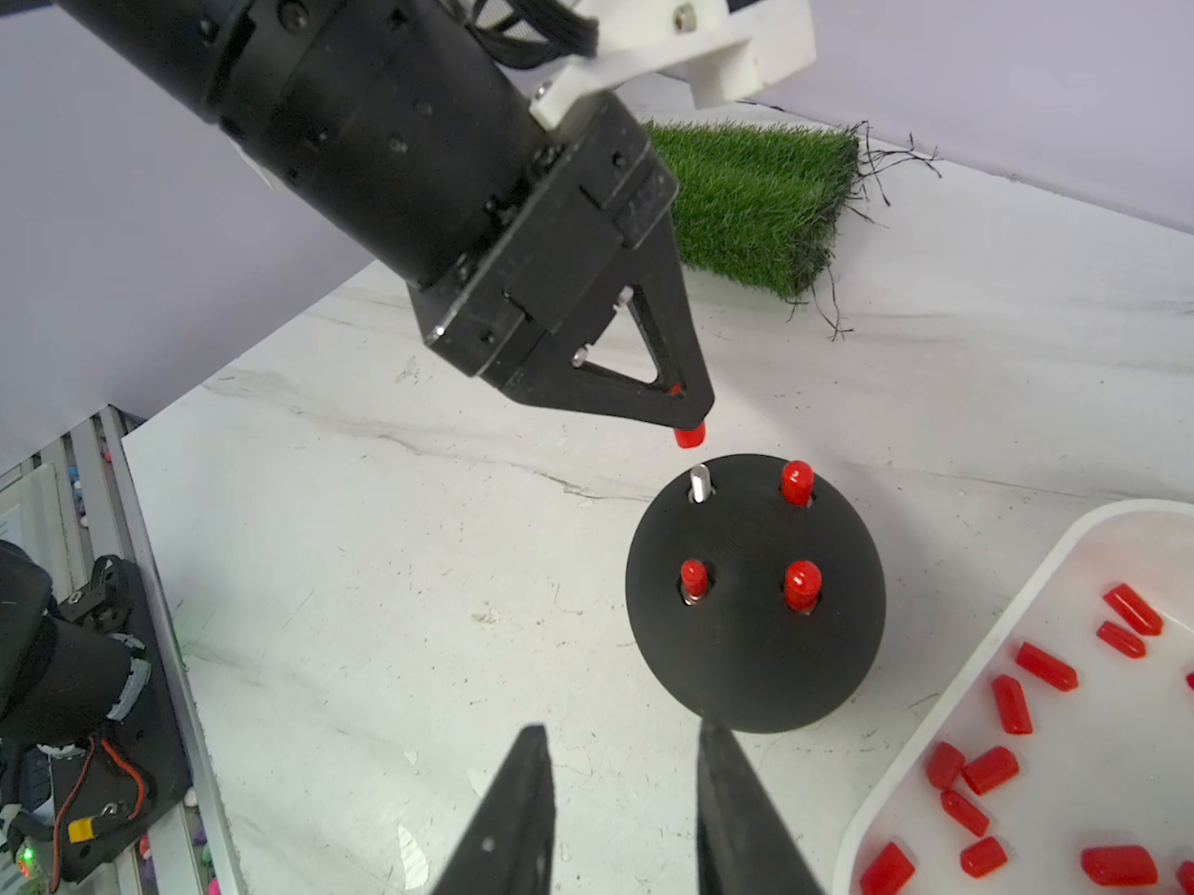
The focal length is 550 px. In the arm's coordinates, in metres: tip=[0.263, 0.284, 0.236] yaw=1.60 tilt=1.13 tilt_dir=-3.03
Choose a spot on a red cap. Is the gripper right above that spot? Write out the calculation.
Red cap: at (801, 581)
Where the gripper would land: (702, 844)
Error right in the picture ~ 0.050 m
Error up in the picture ~ 0.065 m
Picture right, in the arm's axes = (cos(yaw), sin(yaw)) = (cos(1.60), sin(1.60)) = (-0.029, 1.000)
Picture up, in the arm's axes = (-sin(yaw), cos(yaw)) = (-1.000, -0.029)
Move = error right * picture right + error up * picture up = 0.050 * (-0.029, 1.000) + 0.065 * (-1.000, -0.029) = (-0.066, 0.048) m
Target = tip + move = (0.263, 0.284) + (-0.066, 0.048) = (0.197, 0.332) m
Length of the move = sqrt((-0.066)**2 + 0.048**2) = 0.082 m
Lined up (within 0.02 m)? 0.082 >= 0.02, so no
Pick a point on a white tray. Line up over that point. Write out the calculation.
White tray: at (1133, 757)
Where the gripper would land: (702, 844)
Error right in the picture ~ 0.196 m
Error up in the picture ~ 0.028 m
Picture right, in the arm's axes = (cos(yaw), sin(yaw)) = (cos(1.60), sin(1.60)) = (-0.029, 1.000)
Picture up, in the arm's axes = (-sin(yaw), cos(yaw)) = (-1.000, -0.029)
Move = error right * picture right + error up * picture up = 0.196 * (-0.029, 1.000) + 0.028 * (-1.000, -0.029) = (-0.034, 0.195) m
Target = tip + move = (0.263, 0.284) + (-0.034, 0.195) = (0.229, 0.479) m
Length of the move = sqrt((-0.034)**2 + 0.195**2) = 0.198 m
Lined up before moving (within 0.02 m)? 0.198 >= 0.02, so no
